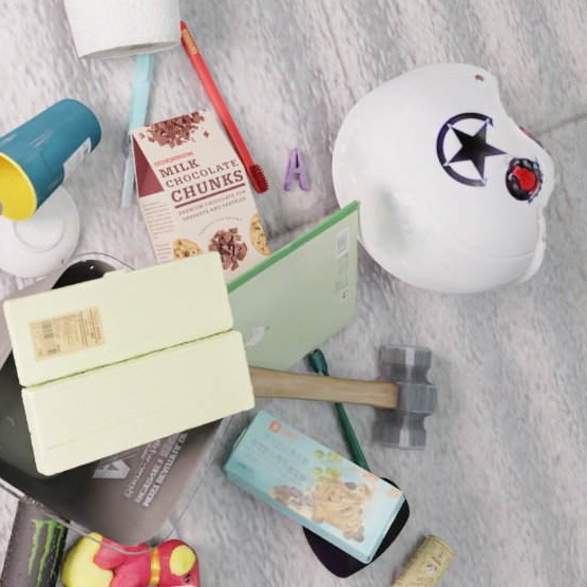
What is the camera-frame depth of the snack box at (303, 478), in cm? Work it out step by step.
Edges: (236, 441), (389, 530)
True size parallel to the image plane ≈ 18.3 cm
Apparent size = √((389 − 236)² + (530 − 441)²) = 177 px
Focal length ≈ 970 px
Depth = focal length × true size ÷ apparent size = 970 × 18.3 ÷ 177 = 100.3 cm
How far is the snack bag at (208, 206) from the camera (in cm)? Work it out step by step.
Edges: (174, 117), (228, 281)
True size parallel to the image plane ≈ 18.1 cm
Apparent size = √((228 − 174)² + (281 − 117)²) = 173 px
Depth = focal length × true size ÷ apparent size = 970 × 18.1 ÷ 173 = 101.5 cm
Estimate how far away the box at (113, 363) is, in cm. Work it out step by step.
Edges: (21, 396), (243, 337)
True size parallel to the image plane ≈ 17.8 cm
Apparent size = √((243 − 21)² + (396 − 337)²) = 230 px
Depth = focal length × true size ÷ apparent size = 970 × 17.8 ÷ 230 = 75.1 cm
